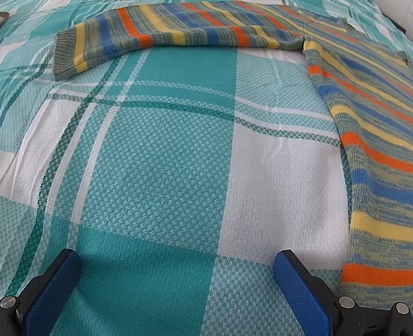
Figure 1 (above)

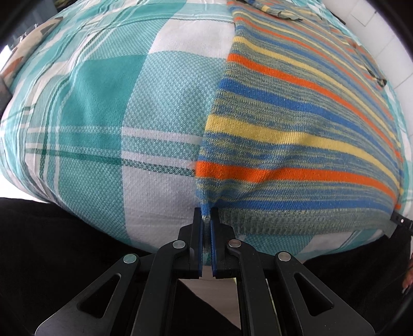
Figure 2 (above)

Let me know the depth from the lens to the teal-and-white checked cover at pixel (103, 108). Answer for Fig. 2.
about 9.3 cm

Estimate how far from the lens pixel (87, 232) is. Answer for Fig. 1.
about 8.9 cm

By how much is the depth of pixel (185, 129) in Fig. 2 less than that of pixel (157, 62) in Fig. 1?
6.4 cm

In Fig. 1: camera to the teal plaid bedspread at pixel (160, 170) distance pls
about 10.8 cm

